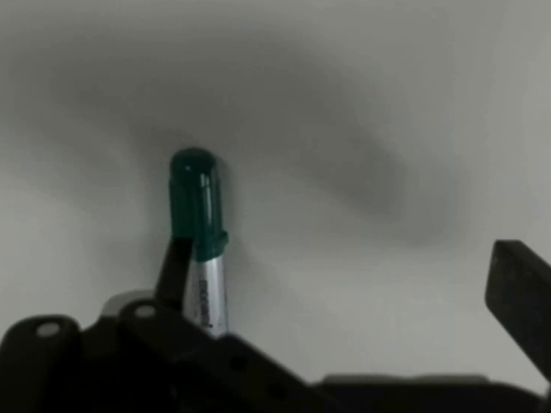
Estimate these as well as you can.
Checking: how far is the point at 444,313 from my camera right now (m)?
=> It's 0.212 m away.
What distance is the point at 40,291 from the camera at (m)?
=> About 0.193 m.
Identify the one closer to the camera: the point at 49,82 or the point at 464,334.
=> That would be the point at 49,82.
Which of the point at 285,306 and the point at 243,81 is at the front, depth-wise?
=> Looks like the point at 243,81.
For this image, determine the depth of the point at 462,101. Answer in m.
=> I'd say 0.175 m.
